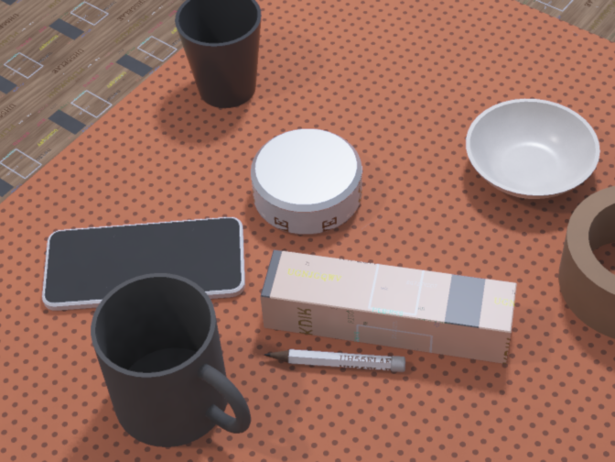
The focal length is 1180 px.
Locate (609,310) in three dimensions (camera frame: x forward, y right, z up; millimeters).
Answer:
(809, 206, -54)

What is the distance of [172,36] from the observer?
2.027m

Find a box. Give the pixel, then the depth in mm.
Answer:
(389, 305), 806 mm

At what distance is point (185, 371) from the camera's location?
0.728m

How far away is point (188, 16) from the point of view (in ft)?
3.154

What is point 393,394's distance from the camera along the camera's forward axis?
0.808 m

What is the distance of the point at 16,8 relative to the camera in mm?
2091

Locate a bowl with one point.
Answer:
[532,148]

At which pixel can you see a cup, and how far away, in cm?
[225, 62], 93.9 cm

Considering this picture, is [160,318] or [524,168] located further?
[524,168]

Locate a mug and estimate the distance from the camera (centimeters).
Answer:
(158, 342), 82.6 centimeters

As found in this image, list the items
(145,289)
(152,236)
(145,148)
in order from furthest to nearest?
1. (145,148)
2. (152,236)
3. (145,289)

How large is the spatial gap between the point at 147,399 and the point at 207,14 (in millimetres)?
369

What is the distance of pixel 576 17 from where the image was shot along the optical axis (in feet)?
6.598

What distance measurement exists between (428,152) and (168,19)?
1198mm

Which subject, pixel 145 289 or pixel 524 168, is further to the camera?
pixel 524 168

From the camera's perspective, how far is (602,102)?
3.197 feet

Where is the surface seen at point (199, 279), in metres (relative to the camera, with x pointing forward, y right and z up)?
(0.867, -0.080, -0.035)

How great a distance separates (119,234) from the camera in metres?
0.897

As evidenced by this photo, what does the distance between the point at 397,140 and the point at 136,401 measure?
0.332 meters

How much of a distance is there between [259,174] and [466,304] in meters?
0.193
